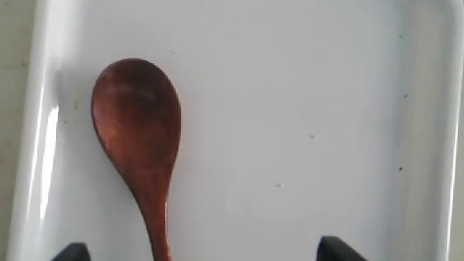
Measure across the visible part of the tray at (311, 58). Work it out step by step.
Real span ≈ 21.0 cm
Edges: (20, 162), (451, 195)
Span in the image = √((451 − 20)² + (195 − 162)²) = 432 px
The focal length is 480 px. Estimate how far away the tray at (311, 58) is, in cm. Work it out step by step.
Distance = focal length × real span / span in the image = 480 × 21.0 / 432 = 23.3 cm
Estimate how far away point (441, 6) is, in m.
0.24
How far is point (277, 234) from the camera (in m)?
0.24
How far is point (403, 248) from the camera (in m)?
0.24
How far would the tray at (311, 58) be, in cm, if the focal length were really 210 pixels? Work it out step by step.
Distance = focal length × real span / span in the image = 210 × 21.0 / 432 = 10.2 cm
